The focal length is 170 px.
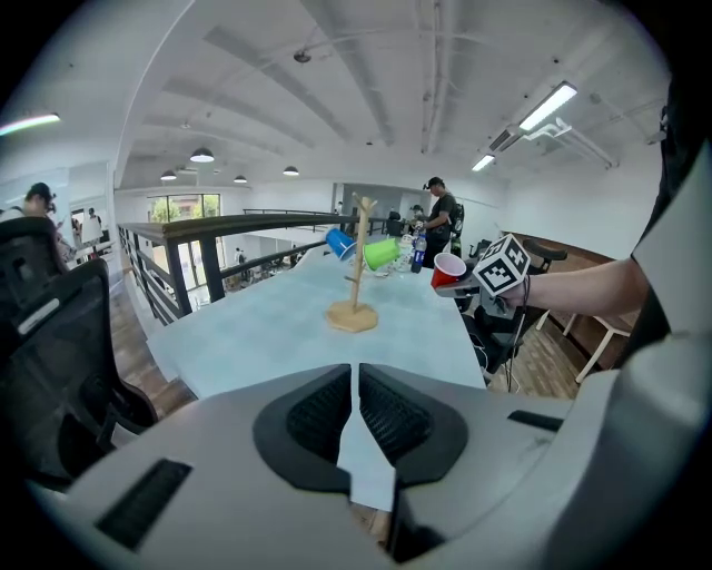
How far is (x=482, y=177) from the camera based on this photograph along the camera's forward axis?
13.098ft

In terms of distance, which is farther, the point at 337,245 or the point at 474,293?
the point at 337,245

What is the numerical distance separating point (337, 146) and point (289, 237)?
3.761m

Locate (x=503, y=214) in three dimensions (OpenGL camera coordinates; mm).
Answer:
(4701, 2071, -4070)

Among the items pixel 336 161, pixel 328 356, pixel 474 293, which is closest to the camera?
pixel 474 293

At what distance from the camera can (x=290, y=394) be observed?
2.53 inches

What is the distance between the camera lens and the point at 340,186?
5.691 metres

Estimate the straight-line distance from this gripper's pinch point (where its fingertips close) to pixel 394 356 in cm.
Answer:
31.4

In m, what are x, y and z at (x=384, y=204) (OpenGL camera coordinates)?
(1.049, 2.606, -5.454)

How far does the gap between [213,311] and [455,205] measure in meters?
2.939

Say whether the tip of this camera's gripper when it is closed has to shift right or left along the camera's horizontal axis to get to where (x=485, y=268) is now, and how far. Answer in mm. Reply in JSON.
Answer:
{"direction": "right", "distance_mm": 218}

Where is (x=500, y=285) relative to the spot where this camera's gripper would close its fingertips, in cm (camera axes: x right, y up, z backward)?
(24.6, 4.4, -13.0)

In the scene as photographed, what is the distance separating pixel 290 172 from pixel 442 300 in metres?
6.250

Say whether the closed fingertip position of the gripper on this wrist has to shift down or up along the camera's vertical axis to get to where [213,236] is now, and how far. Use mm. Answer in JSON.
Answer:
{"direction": "up", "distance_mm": 227}

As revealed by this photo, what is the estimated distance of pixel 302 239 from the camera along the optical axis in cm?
597.0

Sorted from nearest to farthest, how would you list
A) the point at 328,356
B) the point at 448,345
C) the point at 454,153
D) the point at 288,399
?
the point at 288,399 < the point at 328,356 < the point at 448,345 < the point at 454,153

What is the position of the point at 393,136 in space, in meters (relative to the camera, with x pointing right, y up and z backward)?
(1.216, 4.432, -4.195)

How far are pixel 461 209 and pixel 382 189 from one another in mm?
3779

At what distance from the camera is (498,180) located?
12.516ft

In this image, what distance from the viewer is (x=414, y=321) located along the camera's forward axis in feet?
1.740

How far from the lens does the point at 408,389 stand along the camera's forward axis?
69mm

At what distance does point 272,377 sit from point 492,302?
46.3cm

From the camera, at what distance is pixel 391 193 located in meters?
5.259

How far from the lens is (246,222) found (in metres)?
0.683

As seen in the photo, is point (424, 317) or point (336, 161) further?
point (336, 161)

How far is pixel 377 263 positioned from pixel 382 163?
6.011 metres
